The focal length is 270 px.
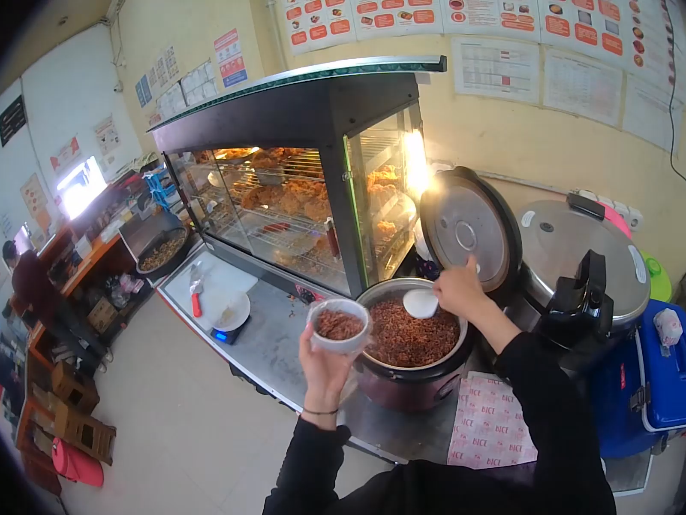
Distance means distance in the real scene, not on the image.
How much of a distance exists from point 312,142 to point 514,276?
1.293 feet

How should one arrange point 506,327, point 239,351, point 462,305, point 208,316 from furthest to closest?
point 208,316 > point 239,351 > point 462,305 > point 506,327

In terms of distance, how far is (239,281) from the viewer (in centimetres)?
94.3

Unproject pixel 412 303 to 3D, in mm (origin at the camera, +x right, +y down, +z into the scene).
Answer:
(134, 89, 501)

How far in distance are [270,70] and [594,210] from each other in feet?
4.19

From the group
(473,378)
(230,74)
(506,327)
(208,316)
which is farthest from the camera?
(230,74)

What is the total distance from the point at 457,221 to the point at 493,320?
224mm

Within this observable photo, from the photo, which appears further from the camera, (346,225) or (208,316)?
(208,316)

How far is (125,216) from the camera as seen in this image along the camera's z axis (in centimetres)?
176.9

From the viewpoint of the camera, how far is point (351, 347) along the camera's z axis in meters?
0.39

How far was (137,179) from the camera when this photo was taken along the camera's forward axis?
6.510 ft

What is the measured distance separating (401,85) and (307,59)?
2.094ft

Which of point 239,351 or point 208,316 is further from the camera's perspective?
point 208,316

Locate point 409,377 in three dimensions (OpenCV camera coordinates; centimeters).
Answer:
(11.2, 20.9, 41.6)

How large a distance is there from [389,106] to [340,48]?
22.91 inches

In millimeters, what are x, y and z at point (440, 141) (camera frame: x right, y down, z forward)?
(358, -434, 872)

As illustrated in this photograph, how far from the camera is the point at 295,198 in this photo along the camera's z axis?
2.239 feet

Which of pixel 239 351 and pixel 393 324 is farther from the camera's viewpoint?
pixel 239 351

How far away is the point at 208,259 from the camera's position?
42.94 inches

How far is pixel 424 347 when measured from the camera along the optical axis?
477 mm

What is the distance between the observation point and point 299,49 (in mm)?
838

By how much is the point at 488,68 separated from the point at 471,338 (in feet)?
2.67

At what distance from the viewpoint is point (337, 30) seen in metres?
0.73
